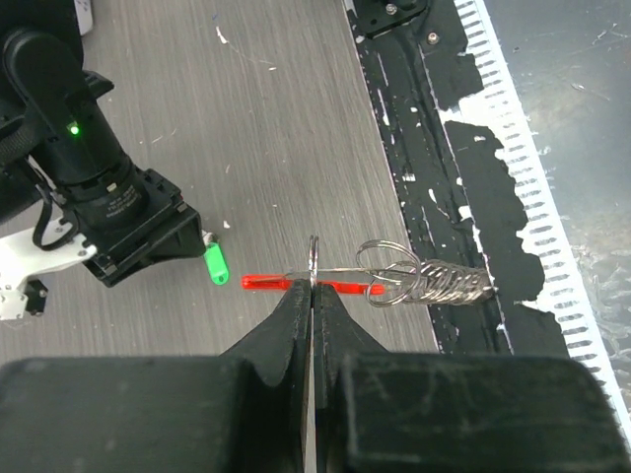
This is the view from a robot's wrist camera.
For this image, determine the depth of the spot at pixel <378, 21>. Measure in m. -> 0.439m
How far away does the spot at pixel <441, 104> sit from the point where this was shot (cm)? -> 40.9cm
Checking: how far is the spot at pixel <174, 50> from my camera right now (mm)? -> 539mm
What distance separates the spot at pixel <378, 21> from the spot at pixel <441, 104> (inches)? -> 4.5in
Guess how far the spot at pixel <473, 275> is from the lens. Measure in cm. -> 37.8cm
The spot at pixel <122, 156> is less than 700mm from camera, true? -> yes
